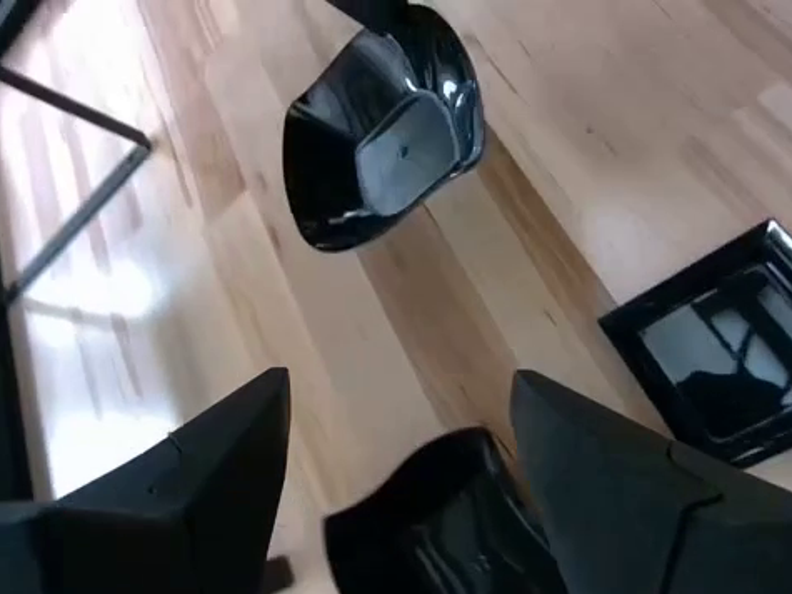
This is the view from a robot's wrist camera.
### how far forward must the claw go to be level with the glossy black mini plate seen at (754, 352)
2.4in forward.

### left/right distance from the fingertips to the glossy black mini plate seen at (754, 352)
4.6in to the right, more or less.

